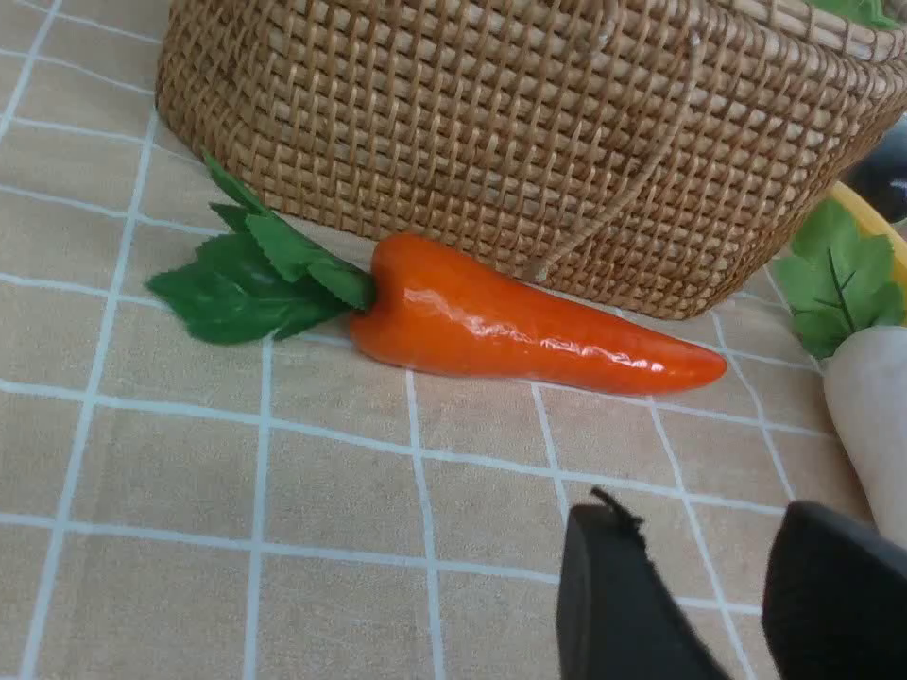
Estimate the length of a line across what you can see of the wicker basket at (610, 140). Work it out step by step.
Physical size ≈ 22.2 cm
Opposite edges: (218, 159), (858, 159)
Size in the image = 858 - 218 = 640 px
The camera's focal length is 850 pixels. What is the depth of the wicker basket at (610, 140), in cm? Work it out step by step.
Depth = focal length * physical size / size in the image = 850 * 22.2 / 640 = 29.5 cm
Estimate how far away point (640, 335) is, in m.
0.298
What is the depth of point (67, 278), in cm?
25.3
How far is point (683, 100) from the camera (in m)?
0.273
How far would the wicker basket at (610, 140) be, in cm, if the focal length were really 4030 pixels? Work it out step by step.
Depth = focal length * physical size / size in the image = 4030 * 22.2 / 640 = 139.8 cm
